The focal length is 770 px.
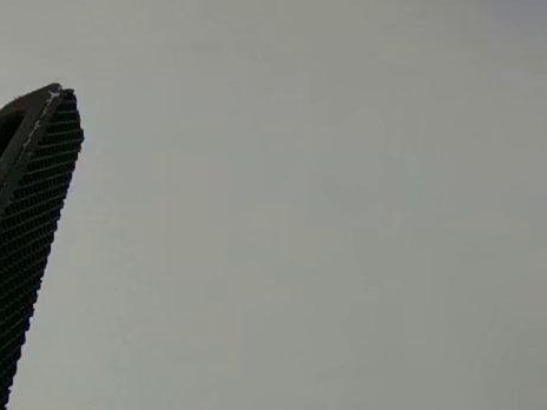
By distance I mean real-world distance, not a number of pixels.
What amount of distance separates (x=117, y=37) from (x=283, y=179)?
17.3 centimetres

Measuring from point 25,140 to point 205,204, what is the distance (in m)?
0.234

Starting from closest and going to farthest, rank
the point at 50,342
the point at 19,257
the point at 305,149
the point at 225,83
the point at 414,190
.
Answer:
the point at 19,257 < the point at 50,342 < the point at 414,190 < the point at 305,149 < the point at 225,83

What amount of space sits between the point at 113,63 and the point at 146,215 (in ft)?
0.442

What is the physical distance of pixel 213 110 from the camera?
0.394 m

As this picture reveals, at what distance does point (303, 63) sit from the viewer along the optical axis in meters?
0.422

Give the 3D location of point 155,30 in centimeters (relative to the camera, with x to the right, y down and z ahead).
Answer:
(-7.1, -10.7, 46.2)

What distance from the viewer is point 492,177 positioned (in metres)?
0.339

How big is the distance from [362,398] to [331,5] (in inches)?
11.13

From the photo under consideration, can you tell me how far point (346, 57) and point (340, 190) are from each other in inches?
4.44

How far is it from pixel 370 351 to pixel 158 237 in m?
0.105

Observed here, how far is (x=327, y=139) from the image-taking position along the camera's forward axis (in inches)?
14.51

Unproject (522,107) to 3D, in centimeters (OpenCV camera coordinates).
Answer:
(12.5, -4.9, 37.7)

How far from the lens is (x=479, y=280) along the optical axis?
0.970ft

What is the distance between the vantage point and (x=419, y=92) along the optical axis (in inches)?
15.45

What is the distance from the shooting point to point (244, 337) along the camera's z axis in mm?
284

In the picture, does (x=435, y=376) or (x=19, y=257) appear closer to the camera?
(x=19, y=257)

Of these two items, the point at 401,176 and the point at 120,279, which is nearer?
the point at 120,279

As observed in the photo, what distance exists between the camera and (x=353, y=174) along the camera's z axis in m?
0.347

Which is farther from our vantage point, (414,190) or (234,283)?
(414,190)

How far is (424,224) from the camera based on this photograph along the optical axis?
0.320 m

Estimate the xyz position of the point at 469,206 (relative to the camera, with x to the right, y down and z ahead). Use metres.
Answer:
(0.084, 0.000, 0.327)

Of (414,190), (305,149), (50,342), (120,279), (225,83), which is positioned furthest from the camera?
(225,83)
